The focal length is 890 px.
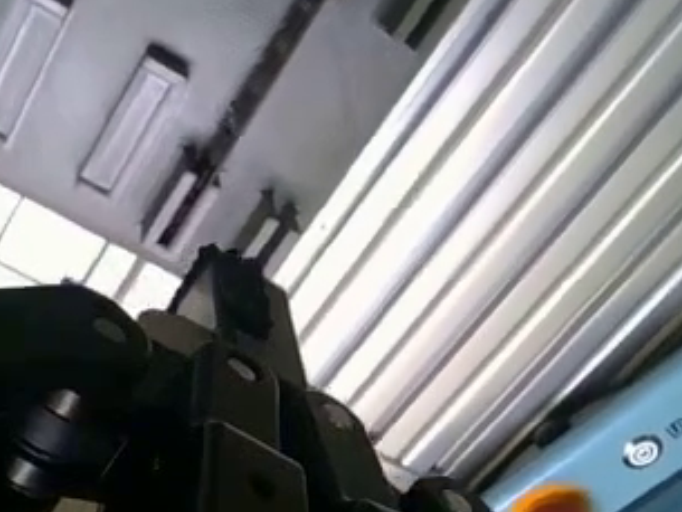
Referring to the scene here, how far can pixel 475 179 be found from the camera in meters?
0.372

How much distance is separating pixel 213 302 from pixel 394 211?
0.765ft

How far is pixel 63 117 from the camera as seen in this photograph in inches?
12.66

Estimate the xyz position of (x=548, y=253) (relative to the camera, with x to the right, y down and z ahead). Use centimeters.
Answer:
(8.6, 0.0, 39.2)

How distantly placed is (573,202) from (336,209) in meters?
0.097

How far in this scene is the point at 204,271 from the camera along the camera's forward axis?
155 mm

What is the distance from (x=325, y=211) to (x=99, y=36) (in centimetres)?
11.1

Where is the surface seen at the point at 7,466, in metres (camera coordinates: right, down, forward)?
(-0.039, 0.025, 0.098)

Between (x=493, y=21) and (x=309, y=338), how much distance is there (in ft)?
0.481

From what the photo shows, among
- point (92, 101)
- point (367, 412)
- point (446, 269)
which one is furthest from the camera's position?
point (367, 412)

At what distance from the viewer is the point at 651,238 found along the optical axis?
396 mm

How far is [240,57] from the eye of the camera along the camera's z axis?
32.5cm

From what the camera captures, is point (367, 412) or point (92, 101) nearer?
point (92, 101)

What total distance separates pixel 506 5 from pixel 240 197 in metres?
0.119

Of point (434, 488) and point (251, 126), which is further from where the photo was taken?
point (251, 126)

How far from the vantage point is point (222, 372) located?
0.371 feet

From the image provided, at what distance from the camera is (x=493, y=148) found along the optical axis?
367 millimetres

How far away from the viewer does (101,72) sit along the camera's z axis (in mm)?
318

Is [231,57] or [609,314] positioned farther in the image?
[609,314]

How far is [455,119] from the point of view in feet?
1.178

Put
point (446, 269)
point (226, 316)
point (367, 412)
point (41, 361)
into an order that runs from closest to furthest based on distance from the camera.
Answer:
point (41, 361) < point (226, 316) < point (446, 269) < point (367, 412)

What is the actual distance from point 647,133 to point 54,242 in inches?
9.41

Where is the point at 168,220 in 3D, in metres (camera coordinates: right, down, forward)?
(-0.064, -0.013, 0.328)
